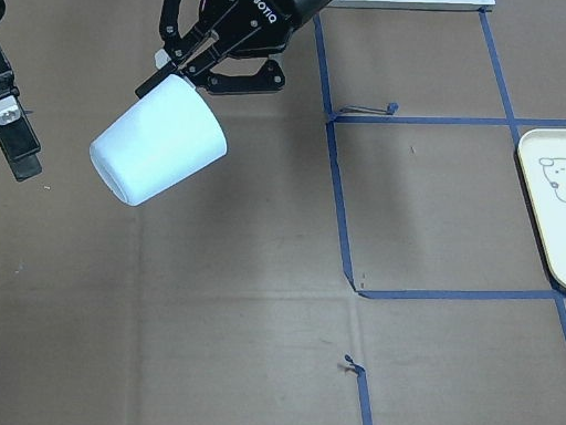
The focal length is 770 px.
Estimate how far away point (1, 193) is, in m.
0.91
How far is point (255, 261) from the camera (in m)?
0.88
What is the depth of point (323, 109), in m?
0.99
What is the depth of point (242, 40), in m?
0.58
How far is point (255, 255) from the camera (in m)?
0.89
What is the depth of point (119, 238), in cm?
88.8
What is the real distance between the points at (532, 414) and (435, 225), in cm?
23.0
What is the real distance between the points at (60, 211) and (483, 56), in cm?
60.4
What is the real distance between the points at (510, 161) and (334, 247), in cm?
26.1
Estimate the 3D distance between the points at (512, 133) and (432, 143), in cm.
10.6
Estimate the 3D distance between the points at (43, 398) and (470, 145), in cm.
60.2
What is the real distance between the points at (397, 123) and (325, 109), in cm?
9.3
